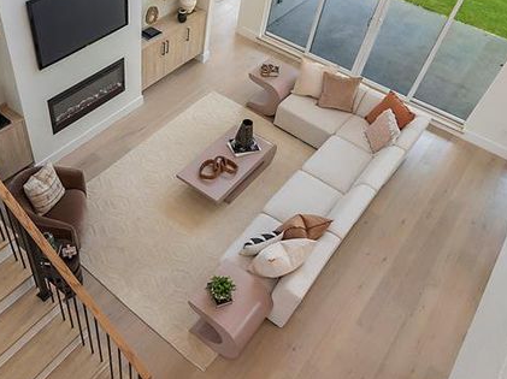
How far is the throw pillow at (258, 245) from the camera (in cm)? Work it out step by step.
Endpoints: (241, 255), (279, 231)
Physical size ~ 39.9 cm
Size in the image = sqrt((279 - 241)**2 + (255 - 231)**2) = 45 px
Focal length ~ 500 px
Distance = focal length * physical size / size in the image = 500 * 39.9 / 45 = 443.3 cm
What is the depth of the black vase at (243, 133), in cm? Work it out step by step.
Endpoints: (246, 118), (241, 152)
Physical size ~ 37.1 cm
Size in the image = sqrt((246 - 241)**2 + (152 - 118)**2) = 34 px
Distance = focal length * physical size / size in the image = 500 * 37.1 / 34 = 545.6 cm
